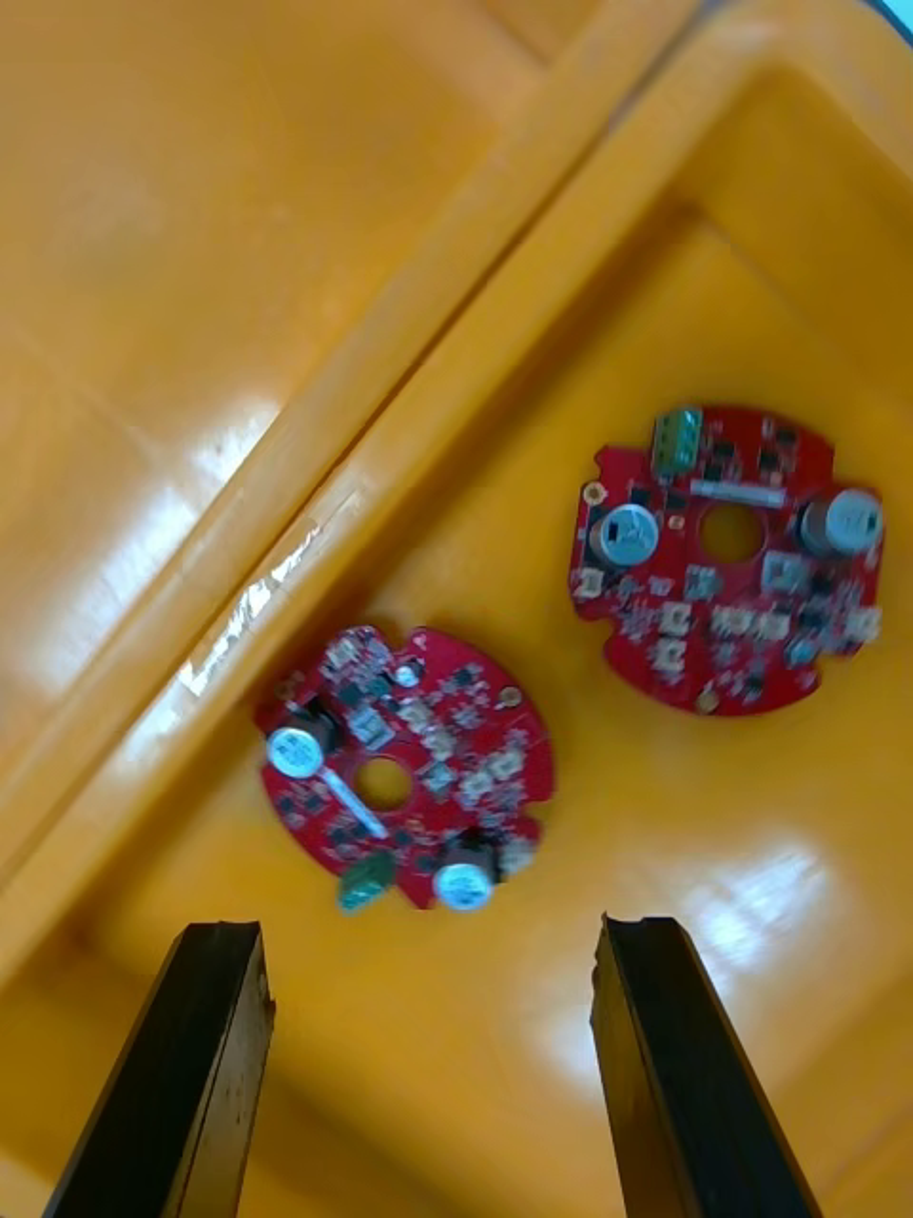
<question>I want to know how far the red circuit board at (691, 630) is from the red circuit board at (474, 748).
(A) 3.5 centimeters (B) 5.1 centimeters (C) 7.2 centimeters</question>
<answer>C</answer>
